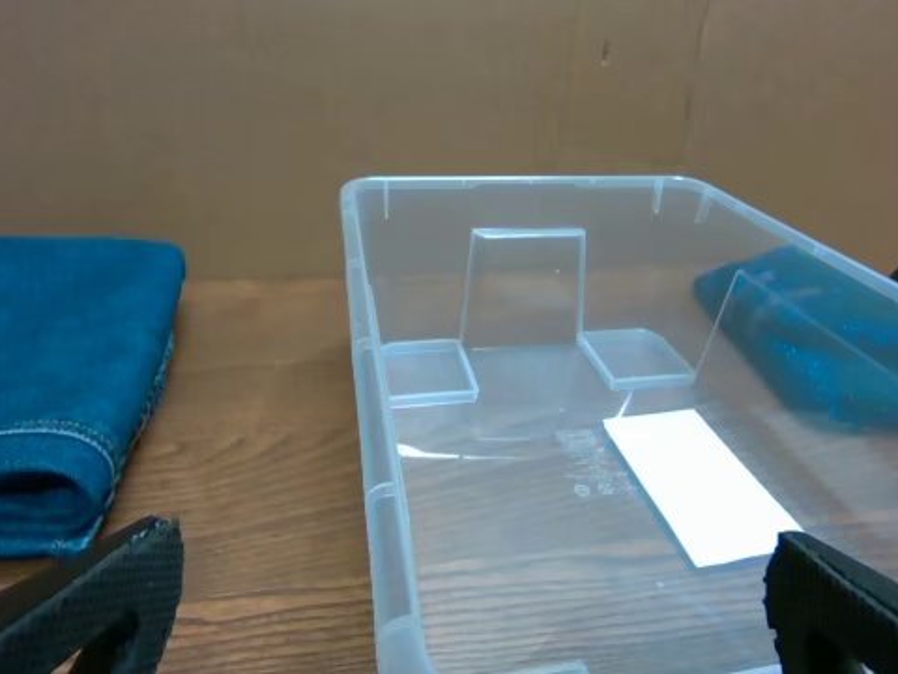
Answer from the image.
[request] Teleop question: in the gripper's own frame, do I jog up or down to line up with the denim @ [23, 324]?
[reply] down
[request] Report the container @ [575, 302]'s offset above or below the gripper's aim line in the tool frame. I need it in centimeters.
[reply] down 11.6 centimeters
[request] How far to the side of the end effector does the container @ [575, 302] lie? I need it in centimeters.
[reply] right 8.2 centimeters
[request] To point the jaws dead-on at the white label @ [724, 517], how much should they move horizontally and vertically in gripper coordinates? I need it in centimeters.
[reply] right 14.2 centimeters, then down 16.8 centimeters
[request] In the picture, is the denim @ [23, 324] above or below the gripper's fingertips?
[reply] above
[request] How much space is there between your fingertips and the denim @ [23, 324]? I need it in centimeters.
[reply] 40.7 centimeters
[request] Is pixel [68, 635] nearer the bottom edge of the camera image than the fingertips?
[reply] yes
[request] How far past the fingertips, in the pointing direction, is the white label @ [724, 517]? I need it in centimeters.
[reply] 19.1 centimeters
